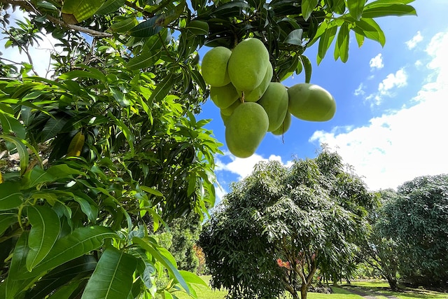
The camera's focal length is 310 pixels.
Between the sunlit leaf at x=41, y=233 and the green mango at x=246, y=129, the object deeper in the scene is the green mango.
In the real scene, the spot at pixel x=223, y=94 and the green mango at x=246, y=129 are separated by fifteen centimetres, point to point.
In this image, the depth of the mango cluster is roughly seventy-three centimetres.
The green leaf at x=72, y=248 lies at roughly fifty-four centimetres from the camera.
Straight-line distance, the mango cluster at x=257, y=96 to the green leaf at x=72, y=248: forty-nine centimetres.
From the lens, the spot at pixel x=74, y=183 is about seventy-nine centimetres away.
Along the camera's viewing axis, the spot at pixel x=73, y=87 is ninety-eight centimetres out.
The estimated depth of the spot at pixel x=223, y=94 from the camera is seventy-eight centimetres.
